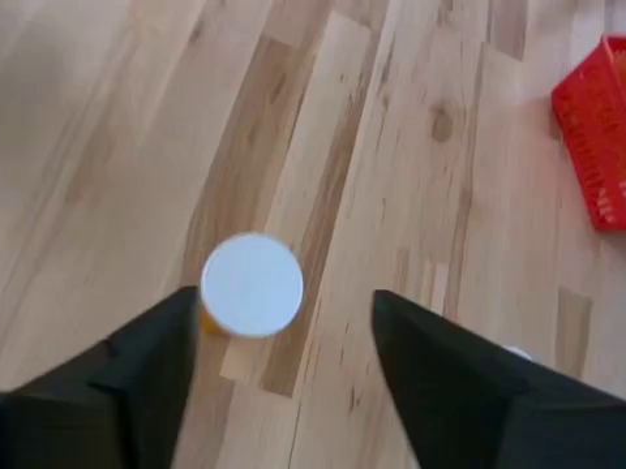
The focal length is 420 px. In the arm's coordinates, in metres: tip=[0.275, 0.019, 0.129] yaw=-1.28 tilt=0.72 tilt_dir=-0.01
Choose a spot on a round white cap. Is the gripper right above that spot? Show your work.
Round white cap: at (252, 275)
Spot straight below the gripper: (235, 339)
Error right in the picture ~ 0.007 m
Error up in the picture ~ 0.027 m
Picture right, in the arm's axes = (cos(yaw), sin(yaw)) = (cos(-1.28), sin(-1.28)) = (0.287, -0.958)
Picture up, in the arm's axes = (-sin(yaw), cos(yaw)) = (0.958, 0.287)
Move = error right * picture right + error up * picture up = 0.007 * (0.287, -0.958) + 0.027 * (0.958, 0.287) = (0.028, 0.001) m
Target = tip + move = (0.275, 0.019) + (0.028, 0.001) = (0.303, 0.020) m
Distance to move = sqrt(0.028**2 + 0.001**2) = 0.028 m
Lined up (within 0.02 m)? 0.028 >= 0.02, so no
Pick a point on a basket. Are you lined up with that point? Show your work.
Basket: at (617, 173)
Spot straight below the gripper: (235, 339)
Error right in the picture ~ 0.295 m
Error up in the picture ~ 0.129 m
Picture right, in the arm's axes = (cos(yaw), sin(yaw)) = (cos(-1.28), sin(-1.28)) = (0.287, -0.958)
Picture up, in the arm's axes = (-sin(yaw), cos(yaw)) = (0.958, 0.287)
Move = error right * picture right + error up * picture up = 0.295 * (0.287, -0.958) + 0.129 * (0.958, 0.287) = (0.208, -0.246) m
Target = tip + move = (0.275, 0.019) + (0.208, -0.246) = (0.483, -0.227) m
Distance to move = sqrt(0.208**2 + (-0.246)**2) = 0.322 m
Lined up (within 0.02 m)? 0.322 >= 0.02, so no
